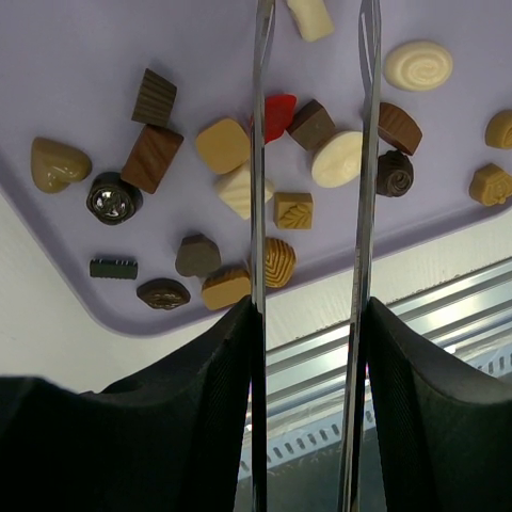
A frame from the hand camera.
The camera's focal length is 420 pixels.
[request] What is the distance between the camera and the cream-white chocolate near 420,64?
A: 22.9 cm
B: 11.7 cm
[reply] A
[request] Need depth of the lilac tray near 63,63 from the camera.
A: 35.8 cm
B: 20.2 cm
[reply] B
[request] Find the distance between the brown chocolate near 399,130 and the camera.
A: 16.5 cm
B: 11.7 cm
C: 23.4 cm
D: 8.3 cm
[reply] C
